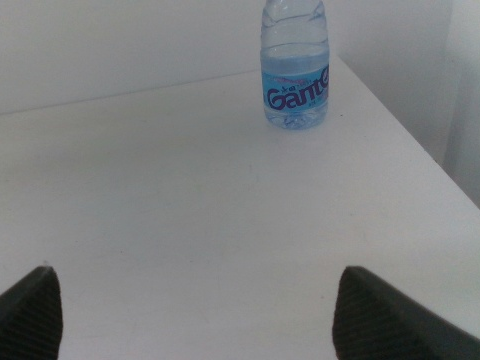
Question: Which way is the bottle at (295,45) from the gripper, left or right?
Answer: Right

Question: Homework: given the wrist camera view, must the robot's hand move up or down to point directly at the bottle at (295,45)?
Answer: Up

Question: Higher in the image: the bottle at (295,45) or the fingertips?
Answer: The bottle at (295,45)

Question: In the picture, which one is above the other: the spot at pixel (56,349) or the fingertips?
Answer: The fingertips

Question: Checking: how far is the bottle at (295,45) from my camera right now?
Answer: About 16.5 inches

